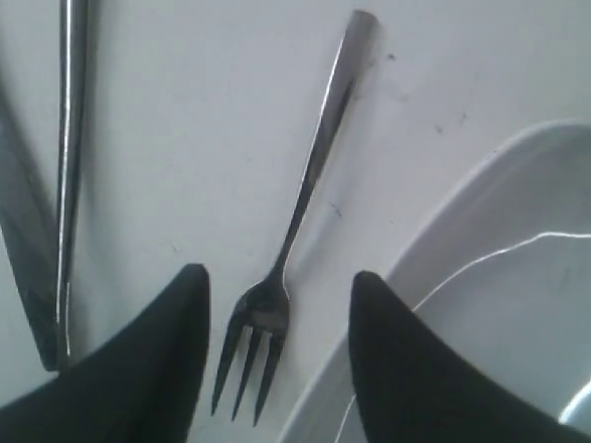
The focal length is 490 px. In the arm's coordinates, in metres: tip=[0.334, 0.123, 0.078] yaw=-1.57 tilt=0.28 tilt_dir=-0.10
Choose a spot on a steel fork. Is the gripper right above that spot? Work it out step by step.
Steel fork: pixel (301, 217)
Going straight down, the gripper lands at: (275, 267)
Gap right in the image ≈ 0.010 m
Gap up in the image ≈ 0.019 m
Image right, in the arm's axes = (cos(yaw), sin(yaw)) = (cos(-1.57), sin(-1.57)) = (0.001, -1.000)
Image up, in the arm's axes = (-sin(yaw), cos(yaw)) = (1.000, 0.001)
Move = gap right × image right + gap up × image up = 0.010 × (0.001, -1.000) + 0.019 × (1.000, 0.001) = (0.019, -0.010) m
New position = tip + move = (0.334, 0.123) + (0.019, -0.010) = (0.353, 0.113) m
Length of the move = √(0.019² + (-0.010)²) = 0.021 m
Lined up (within 0.02 m)? 0.021 ≥ 0.02, so no
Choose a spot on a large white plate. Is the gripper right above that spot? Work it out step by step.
Large white plate: pixel (507, 308)
Going straight down, the gripper lands at: (275, 267)
Gap right in the image ≈ 0.094 m
Gap up in the image ≈ -0.016 m
Image right, in the arm's axes = (cos(yaw), sin(yaw)) = (cos(-1.57), sin(-1.57)) = (0.001, -1.000)
Image up, in the arm's axes = (-sin(yaw), cos(yaw)) = (1.000, 0.001)
Move = gap right × image right + gap up × image up = 0.094 × (0.001, -1.000) + (-0.016) × (1.000, 0.001) = (-0.016, -0.094) m
New position = tip + move = (0.334, 0.123) + (-0.016, -0.094) = (0.318, 0.029) m
Length of the move = √((-0.016)² + (-0.094)²) = 0.095 m
Lined up (within 0.02 m)? 0.095 ≥ 0.02, so no
